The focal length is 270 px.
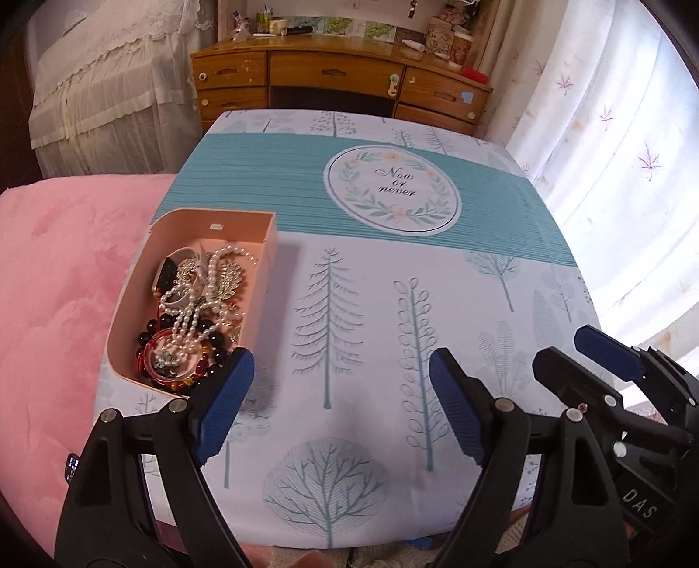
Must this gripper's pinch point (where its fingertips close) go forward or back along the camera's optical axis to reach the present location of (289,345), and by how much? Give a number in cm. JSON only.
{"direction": "forward", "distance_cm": 10.1}

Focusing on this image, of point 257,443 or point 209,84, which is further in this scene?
point 209,84

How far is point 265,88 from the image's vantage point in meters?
0.855

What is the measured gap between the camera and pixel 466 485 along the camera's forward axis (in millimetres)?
171

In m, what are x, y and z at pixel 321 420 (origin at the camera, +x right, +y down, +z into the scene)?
(-0.018, 0.121, 0.200)

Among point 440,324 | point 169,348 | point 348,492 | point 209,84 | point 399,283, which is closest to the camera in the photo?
point 348,492

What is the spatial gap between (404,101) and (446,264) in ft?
2.870

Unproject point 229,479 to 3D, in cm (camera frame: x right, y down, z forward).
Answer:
(-9.4, 16.9, 15.9)

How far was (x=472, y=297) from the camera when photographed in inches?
11.11

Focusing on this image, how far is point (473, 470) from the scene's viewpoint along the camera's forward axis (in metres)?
0.180

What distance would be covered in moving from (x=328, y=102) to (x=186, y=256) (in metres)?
0.941

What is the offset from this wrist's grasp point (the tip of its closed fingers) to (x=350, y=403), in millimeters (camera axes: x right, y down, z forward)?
(6, 75, 80)

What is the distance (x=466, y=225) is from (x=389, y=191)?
12.1cm

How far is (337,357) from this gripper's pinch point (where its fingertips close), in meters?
0.108

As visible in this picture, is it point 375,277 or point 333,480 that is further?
point 375,277

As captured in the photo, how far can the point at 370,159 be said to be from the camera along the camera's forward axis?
0.402m

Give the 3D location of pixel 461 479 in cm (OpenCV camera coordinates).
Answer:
(10.9, 18.9, 17.5)

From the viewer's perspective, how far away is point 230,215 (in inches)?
9.78

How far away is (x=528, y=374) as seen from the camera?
0.236m

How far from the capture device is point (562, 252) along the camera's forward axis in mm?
358

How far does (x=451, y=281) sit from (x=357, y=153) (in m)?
0.257

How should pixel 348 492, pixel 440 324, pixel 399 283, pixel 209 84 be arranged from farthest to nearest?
pixel 209 84, pixel 399 283, pixel 440 324, pixel 348 492

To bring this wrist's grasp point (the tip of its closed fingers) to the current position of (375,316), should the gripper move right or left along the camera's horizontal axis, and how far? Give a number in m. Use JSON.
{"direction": "right", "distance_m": 0.032}

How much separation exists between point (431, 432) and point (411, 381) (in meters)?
0.054

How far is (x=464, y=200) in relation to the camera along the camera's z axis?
1.243 ft

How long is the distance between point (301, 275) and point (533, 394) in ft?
0.963

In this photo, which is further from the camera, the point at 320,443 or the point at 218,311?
the point at 218,311
